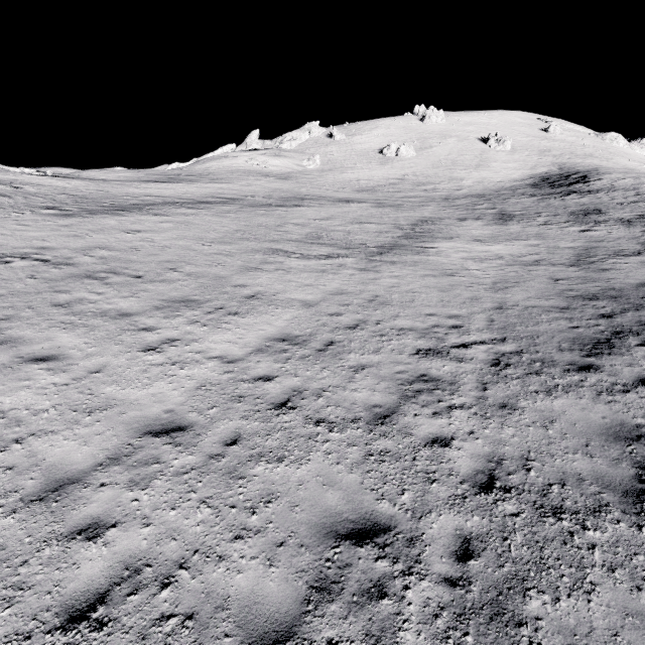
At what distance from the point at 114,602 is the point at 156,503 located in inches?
49.2

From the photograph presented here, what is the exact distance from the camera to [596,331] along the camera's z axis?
33.2 ft

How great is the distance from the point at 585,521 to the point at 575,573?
92 centimetres

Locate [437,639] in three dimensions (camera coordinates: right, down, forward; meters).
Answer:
(1.30, 3.57, 3.63)

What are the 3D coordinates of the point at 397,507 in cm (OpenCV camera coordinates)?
(117, 288, 503)

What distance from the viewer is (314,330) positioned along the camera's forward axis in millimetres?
10133

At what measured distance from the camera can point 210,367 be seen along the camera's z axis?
8.19m

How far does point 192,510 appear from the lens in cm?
491

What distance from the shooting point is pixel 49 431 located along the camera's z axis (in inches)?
240

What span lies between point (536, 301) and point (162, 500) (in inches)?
530

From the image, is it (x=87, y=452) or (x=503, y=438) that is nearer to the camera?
(x=87, y=452)

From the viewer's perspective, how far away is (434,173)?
2452 inches

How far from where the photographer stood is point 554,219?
90.5 feet

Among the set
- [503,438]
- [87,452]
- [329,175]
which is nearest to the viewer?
[87,452]

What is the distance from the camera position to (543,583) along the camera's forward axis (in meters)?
4.10

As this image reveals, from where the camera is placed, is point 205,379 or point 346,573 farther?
point 205,379

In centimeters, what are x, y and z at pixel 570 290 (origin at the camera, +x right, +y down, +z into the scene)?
(1022, -131, 1327)

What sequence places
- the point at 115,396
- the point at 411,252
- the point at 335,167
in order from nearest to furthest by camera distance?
the point at 115,396, the point at 411,252, the point at 335,167

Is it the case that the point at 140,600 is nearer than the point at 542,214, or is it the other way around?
the point at 140,600

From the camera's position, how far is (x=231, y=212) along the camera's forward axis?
81.1 ft

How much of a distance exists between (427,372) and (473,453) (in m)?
2.54

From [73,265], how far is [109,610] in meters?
13.0

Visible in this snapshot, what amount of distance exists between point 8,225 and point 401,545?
23.1 metres
